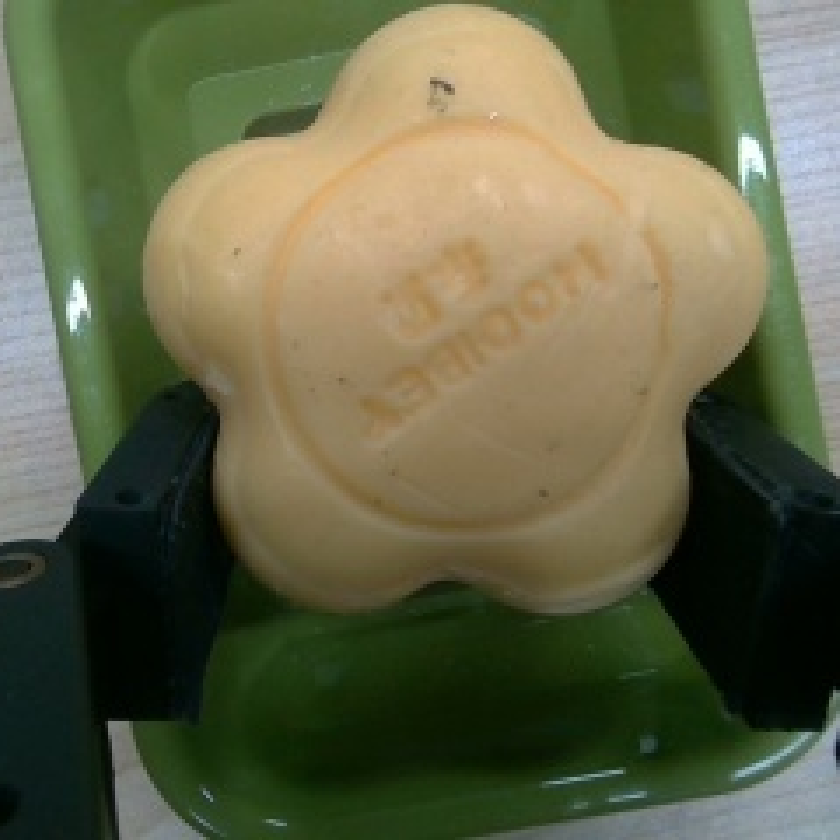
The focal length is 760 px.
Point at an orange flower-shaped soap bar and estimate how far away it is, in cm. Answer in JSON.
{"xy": [456, 278], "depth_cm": 5.9}
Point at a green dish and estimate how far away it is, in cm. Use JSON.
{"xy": [446, 715], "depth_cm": 11.4}
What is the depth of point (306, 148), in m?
0.065
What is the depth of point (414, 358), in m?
0.060
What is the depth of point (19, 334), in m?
0.133
